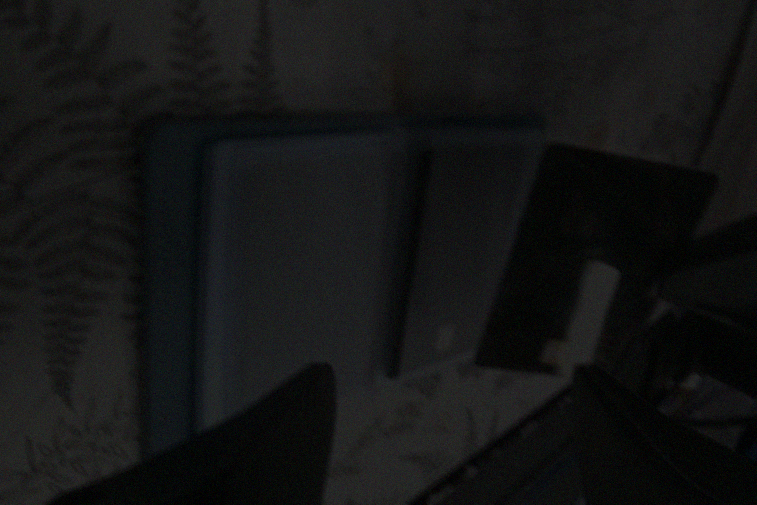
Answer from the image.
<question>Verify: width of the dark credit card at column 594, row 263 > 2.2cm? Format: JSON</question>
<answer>{"estimate": true}</answer>
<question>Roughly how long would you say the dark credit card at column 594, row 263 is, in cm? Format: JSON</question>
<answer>{"estimate_cm": 7.6}</answer>
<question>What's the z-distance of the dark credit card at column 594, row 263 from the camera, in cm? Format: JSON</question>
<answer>{"estimate_cm": 20.6}</answer>
